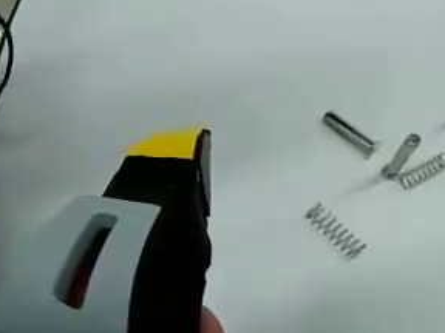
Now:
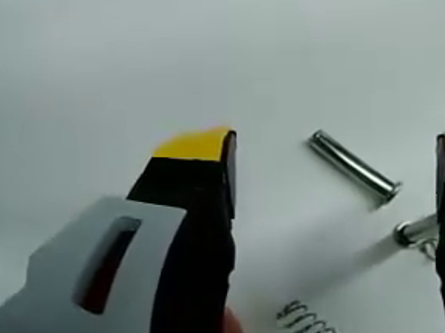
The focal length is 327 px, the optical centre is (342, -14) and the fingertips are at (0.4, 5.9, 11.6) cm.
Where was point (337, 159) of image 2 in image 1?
[341, 129]
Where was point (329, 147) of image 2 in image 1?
[337, 121]
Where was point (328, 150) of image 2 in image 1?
[335, 123]
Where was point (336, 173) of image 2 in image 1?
[340, 137]
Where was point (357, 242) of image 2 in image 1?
[356, 176]
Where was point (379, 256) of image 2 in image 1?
[370, 185]
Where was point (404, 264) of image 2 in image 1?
[387, 190]
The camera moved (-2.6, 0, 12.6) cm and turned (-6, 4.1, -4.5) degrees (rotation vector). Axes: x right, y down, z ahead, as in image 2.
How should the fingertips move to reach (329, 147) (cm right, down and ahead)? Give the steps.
In image 1: (337, 121)
Lens distortion: large, but it has little effect on this depth
Corrected for the turn = (337, 121) rotated by (6, -4.1, 4.5) degrees = (305, 81)
Parallax in y = 81 − 147 = -66 px
Pixels from centre = 81 − (-14) = 95 px
Depth = (focal length × move down − pixels from centre × move ahead) ÷ parallax = (327 × 0 − 95 × 12.6) ÷ (-66) = (0 − 1197) ÷ (-66) = -1197 ÷ (-66) = 18.1 cm
Right of the camera ≈ -0.8 cm
Down from the camera ≈ 9.7 cm
From the fingertips = (right, down, depth) − fingertips = (-0.8, 9.7, 18.1) − (0.4, 5.9, 11.6) = (-1.2, 3.8, 6.5) cm
Is that point where the fingertips would close? no
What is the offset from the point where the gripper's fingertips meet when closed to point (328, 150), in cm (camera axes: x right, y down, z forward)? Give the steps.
In image 1: (335, 123)
Lens distortion: large, but it has little effect on this depth
Corrected for the turn = (335, 123) rotated by (6, -4.1, 4.5) degrees = (303, 83)
Parallax in y = 83 − 150 = -67 px
Pixels from centre = 83 − (-14) = 97 px
Depth = (focal length × move down − pixels from centre × move ahead) ÷ parallax = (327 × 0 − 97 × 12.6) ÷ (-67) = (0 − 1222.2) ÷ (-67) = -1222.2 ÷ (-67) = 18.2 cm
Right of the camera ≈ -0.9 cm
Down from the camera ≈ 10.0 cm
From the fingertips = (right, down, depth) − fingertips = (-0.9, 10.0, 18.2) − (0.4, 5.9, 11.6) = (-1.3, 4.1, 6.6) cm
Is that point where the fingertips would close? no
